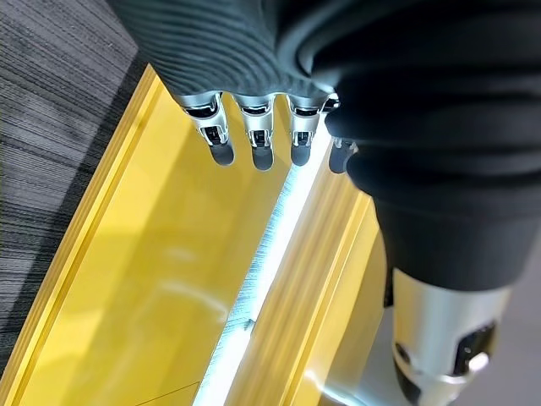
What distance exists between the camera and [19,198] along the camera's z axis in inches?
16.02

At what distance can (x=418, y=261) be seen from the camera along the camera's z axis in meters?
0.06

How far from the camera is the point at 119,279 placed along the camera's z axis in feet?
1.31

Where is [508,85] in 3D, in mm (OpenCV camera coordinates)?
(36, -21, 41)

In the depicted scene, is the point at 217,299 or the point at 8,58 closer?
the point at 8,58

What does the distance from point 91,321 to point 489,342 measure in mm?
463

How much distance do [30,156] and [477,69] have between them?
554 mm

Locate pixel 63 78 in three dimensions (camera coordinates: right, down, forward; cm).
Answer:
(-33.7, -22.2, 41.9)

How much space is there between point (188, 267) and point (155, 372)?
219 millimetres

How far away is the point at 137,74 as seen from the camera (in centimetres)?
51.2

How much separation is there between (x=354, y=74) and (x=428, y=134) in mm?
19

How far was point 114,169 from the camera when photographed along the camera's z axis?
35.5 cm

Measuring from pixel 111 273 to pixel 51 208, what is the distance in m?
0.18

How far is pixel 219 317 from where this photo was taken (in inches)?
26.50

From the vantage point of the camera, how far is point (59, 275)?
0.33m

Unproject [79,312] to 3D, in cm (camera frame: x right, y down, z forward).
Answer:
(-26.8, 12.9, 36.2)

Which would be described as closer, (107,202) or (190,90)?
(190,90)

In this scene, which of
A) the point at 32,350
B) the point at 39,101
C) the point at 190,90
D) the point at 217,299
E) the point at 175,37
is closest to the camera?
the point at 175,37

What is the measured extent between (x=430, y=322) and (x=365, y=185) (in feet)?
0.12

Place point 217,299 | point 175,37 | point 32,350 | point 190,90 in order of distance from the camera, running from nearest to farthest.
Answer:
1. point 175,37
2. point 190,90
3. point 32,350
4. point 217,299

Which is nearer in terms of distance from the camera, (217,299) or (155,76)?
(155,76)

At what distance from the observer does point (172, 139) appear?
1.343 ft

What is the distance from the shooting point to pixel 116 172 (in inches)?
14.06
